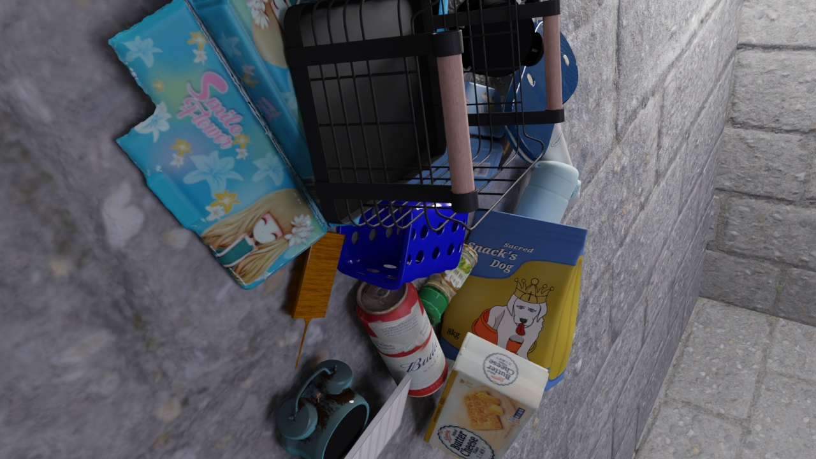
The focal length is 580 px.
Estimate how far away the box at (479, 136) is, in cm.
64.2
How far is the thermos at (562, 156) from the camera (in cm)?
91.2
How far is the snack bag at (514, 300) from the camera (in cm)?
76.8
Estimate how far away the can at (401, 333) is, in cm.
65.3
